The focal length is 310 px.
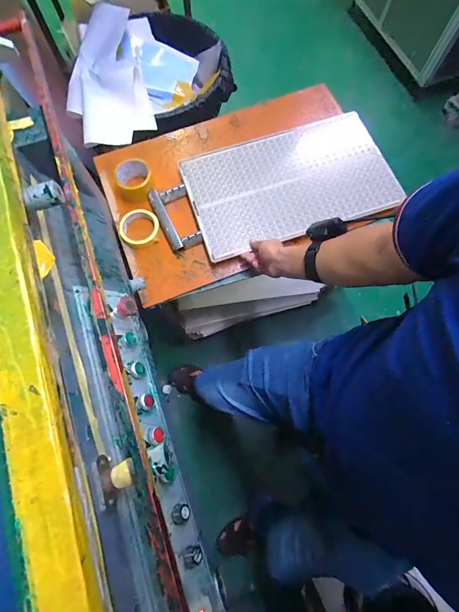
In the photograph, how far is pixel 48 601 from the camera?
21.9 centimetres

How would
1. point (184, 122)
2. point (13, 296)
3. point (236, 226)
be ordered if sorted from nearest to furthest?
point (13, 296) → point (236, 226) → point (184, 122)

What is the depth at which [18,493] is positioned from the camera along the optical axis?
0.791 ft

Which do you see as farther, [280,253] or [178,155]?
[178,155]

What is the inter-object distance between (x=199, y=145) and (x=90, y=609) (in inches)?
36.28

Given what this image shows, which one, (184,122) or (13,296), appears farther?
(184,122)

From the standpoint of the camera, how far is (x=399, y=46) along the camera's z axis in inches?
60.43

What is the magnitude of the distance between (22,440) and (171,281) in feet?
1.697

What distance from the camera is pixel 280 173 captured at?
790 millimetres

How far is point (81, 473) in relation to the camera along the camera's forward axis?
29.1cm

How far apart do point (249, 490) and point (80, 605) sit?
106.1 centimetres

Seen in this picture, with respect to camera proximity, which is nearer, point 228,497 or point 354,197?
point 354,197

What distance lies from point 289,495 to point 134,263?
1.010 metres

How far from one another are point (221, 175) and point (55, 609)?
2.636 ft

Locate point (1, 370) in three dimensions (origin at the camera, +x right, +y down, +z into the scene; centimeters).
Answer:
(-20.2, 5.7, 27.1)

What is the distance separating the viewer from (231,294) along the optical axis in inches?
45.58

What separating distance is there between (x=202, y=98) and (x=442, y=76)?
1.358 metres

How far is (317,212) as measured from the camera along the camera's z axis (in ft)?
2.452

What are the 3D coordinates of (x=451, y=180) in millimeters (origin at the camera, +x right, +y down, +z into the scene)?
(195, -111, 268)

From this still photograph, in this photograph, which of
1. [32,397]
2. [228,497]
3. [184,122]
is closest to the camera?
[32,397]

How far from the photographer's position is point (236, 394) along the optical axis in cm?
68.3

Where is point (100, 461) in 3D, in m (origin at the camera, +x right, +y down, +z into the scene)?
(-0.170, 0.204, 0.401)

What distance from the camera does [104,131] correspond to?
3.232 ft
